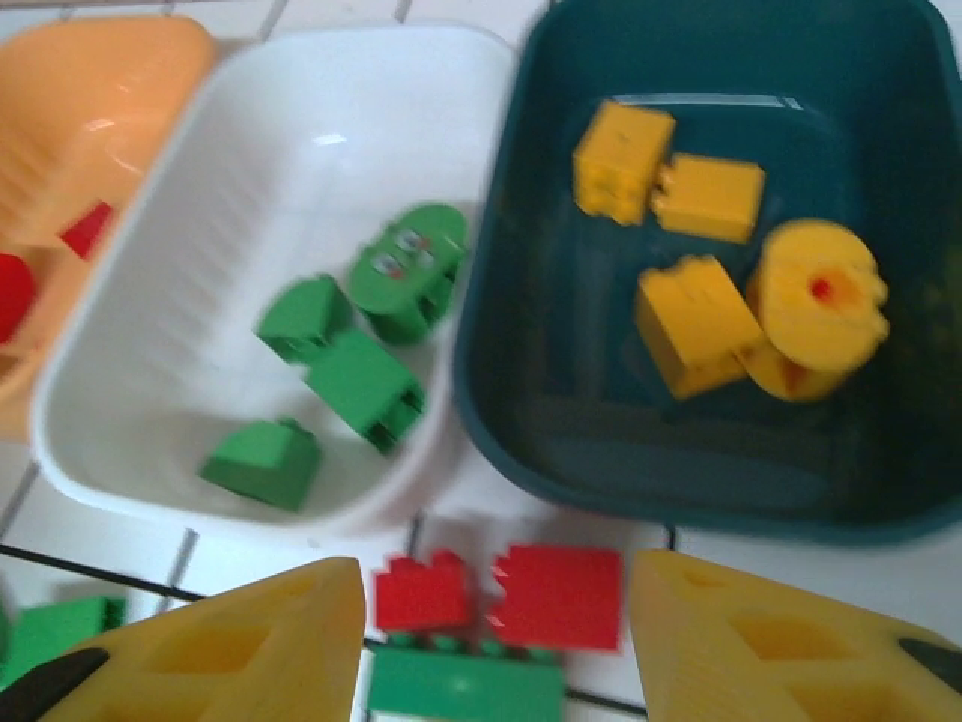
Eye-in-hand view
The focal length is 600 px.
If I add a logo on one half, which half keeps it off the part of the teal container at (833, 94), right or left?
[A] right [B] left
[B]
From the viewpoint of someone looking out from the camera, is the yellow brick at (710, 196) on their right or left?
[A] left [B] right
[B]
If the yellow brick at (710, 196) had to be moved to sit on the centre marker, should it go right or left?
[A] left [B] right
[A]
